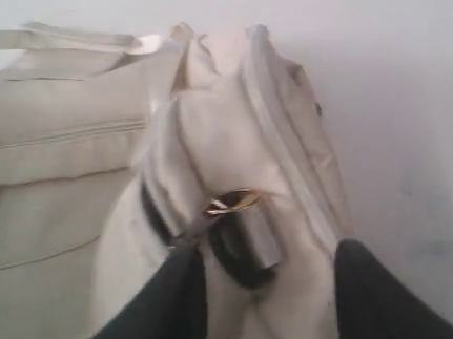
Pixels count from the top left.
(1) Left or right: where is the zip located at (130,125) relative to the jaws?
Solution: left
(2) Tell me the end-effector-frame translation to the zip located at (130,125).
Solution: 9.9 cm to the left, 5.4 cm down, 28.8 cm forward
